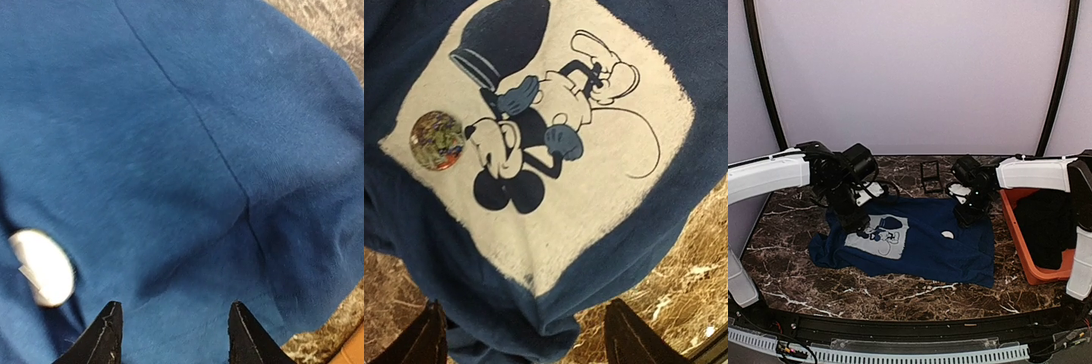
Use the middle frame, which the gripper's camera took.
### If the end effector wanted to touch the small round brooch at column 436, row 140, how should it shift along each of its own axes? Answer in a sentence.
The TCP reaches the small round brooch at column 436, row 140 after a tool-frame translation of 6.3 centimetres left, 1.8 centimetres up and 13.1 centimetres forward.

